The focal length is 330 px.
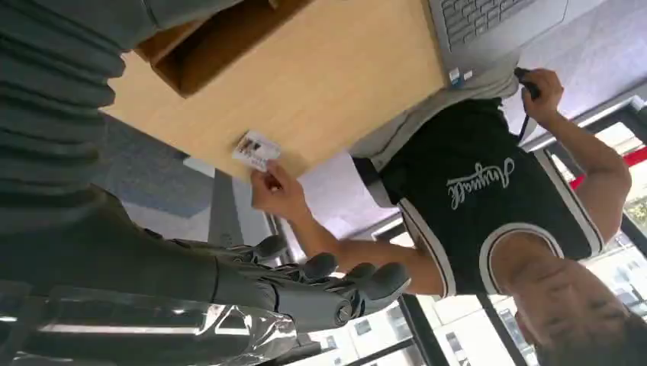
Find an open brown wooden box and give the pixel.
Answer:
[214,53]

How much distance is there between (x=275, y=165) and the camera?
0.595 m

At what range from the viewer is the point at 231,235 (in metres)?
1.333
